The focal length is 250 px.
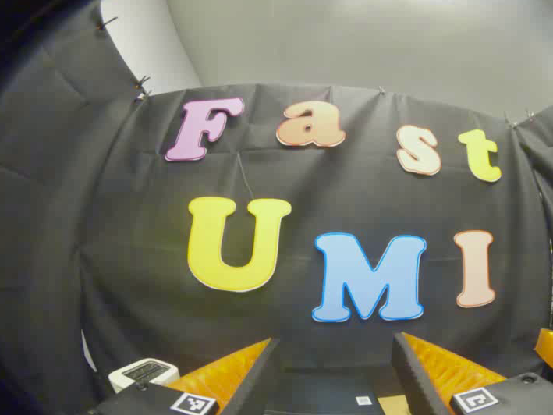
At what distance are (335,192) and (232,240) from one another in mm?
379

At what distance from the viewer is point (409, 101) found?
857 millimetres

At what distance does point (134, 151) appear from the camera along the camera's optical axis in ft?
3.070

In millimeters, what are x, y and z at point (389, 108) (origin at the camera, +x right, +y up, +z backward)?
(428, 469, -858)

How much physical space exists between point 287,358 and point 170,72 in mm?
2426

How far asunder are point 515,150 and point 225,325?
1.392 metres

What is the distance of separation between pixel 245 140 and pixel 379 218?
1.871 ft

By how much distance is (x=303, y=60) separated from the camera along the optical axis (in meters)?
1.983

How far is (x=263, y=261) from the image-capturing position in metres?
0.742

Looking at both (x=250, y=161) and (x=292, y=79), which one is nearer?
(x=250, y=161)

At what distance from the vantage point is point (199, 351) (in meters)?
0.686

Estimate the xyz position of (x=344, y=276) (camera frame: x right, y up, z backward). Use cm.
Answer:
(20.0, -23.7, -70.5)

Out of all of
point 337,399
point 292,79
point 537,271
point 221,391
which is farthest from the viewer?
point 292,79

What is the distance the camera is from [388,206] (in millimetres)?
752

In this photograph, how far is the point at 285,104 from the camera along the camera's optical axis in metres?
0.924

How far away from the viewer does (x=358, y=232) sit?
2.438 feet

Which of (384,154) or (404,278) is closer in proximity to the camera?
(404,278)

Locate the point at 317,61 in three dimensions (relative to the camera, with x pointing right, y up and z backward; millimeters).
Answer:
(296, 1578, -1965)

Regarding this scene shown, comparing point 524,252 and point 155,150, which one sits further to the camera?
point 155,150

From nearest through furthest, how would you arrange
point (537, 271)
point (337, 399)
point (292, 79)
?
point (337, 399) → point (537, 271) → point (292, 79)

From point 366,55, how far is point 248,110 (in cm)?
167.0

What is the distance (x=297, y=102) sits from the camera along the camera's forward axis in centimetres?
92.2

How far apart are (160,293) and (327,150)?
0.805 metres
